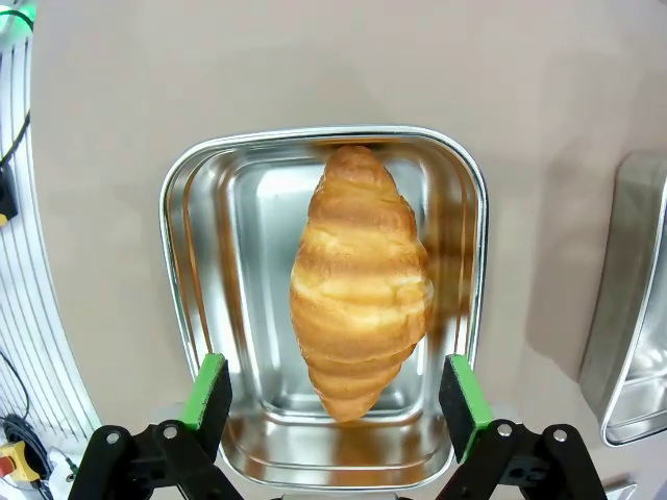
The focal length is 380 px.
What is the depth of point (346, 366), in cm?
17.2
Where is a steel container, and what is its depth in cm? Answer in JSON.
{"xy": [193, 208], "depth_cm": 15.8}
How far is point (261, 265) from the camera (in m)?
0.201
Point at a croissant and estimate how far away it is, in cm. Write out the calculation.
Pixel: (360, 282)
Edge pixels: (289, 294), (427, 270)
Size in the image = √((427 − 289)² + (294 − 270)²) = 140 px
Real size ≈ 6.3 cm
Distance from the camera = focal length × real size / size in the image = 380 × 6.3 / 140 = 17.1 cm
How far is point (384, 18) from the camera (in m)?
0.159
